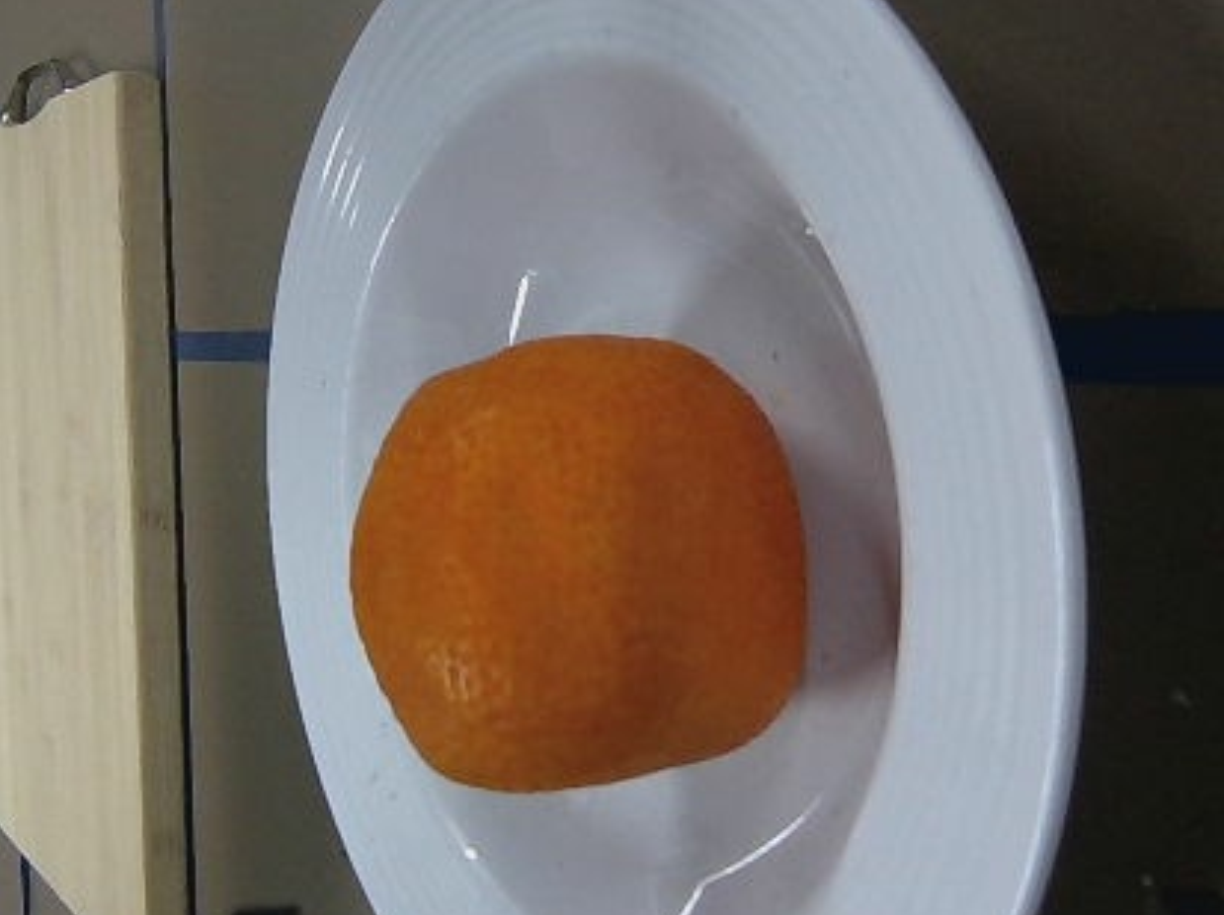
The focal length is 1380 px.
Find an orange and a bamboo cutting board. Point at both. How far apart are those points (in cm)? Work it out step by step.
Orange: at (582, 575), depth ≈ 18.9 cm
Bamboo cutting board: at (60, 190), depth ≈ 52.0 cm
Difference across the image ≈ 23.4 cm
Depth difference = 52.0 - 18.9 = 33.1 cm
Total distance = √(difference across the image² + depth difference²) = √(23.4² + 33.1²) = 40.5 cm
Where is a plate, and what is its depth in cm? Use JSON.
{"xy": [626, 108], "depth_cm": 23.4}
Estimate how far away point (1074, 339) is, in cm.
19.2
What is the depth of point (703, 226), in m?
0.239
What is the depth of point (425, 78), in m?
0.270
